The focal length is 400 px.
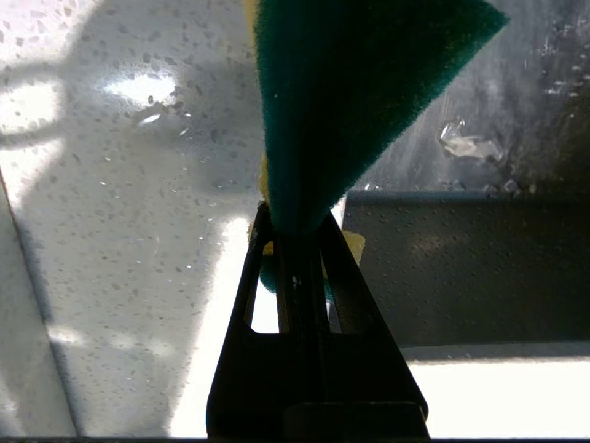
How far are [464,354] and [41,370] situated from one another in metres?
0.256

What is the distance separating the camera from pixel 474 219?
430mm

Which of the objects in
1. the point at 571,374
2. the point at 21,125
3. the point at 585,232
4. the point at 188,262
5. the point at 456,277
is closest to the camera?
the point at 21,125

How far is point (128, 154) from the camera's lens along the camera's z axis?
169mm

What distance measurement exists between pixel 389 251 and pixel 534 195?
0.217 meters

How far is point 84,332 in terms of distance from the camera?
21.1 cm

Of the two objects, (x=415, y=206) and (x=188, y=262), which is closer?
(x=188, y=262)

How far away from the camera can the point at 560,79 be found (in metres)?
0.426

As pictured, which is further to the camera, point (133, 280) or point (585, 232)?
point (585, 232)

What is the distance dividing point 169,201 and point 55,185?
51mm

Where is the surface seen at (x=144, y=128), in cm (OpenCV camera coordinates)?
(-6.4, -4.0, 16.5)

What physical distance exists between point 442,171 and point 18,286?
0.401 m

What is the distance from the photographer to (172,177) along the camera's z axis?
0.177 meters

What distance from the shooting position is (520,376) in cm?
27.4

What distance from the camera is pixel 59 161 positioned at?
0.166 meters

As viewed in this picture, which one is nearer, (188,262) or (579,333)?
(188,262)

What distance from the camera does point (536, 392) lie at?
0.284 m

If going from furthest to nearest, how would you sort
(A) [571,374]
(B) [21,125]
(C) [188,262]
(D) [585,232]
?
1. (D) [585,232]
2. (A) [571,374]
3. (C) [188,262]
4. (B) [21,125]

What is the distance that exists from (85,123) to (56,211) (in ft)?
0.151

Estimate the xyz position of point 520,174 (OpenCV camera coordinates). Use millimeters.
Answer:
(244, -51, 457)

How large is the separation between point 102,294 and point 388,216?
0.298m

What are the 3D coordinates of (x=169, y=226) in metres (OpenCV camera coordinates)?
(-0.060, 0.002, 0.188)

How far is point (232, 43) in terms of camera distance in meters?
0.156
